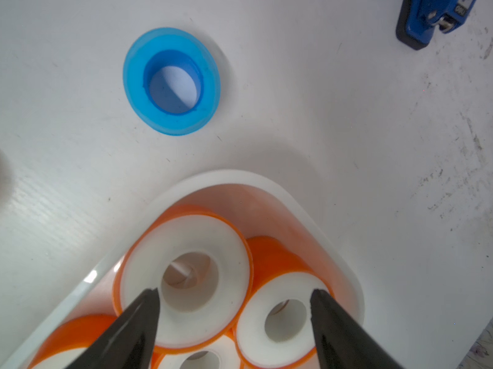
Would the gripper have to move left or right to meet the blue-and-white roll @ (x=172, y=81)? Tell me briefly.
For alignment with the blue-and-white roll @ (x=172, y=81), the direction of travel is left.
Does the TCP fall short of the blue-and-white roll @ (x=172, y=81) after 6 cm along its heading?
yes
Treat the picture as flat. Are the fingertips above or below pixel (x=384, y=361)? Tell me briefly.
The fingertips appear above pixel (x=384, y=361) in the picture.
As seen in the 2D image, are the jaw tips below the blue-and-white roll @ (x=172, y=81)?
Yes.
